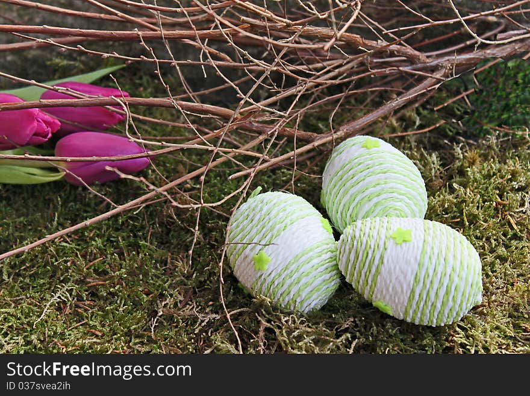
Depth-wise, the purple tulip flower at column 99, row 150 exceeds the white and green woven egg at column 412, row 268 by seven centimetres.
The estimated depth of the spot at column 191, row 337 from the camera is thirty-nine centimetres.
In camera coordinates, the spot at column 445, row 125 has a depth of forty-eight centimetres.
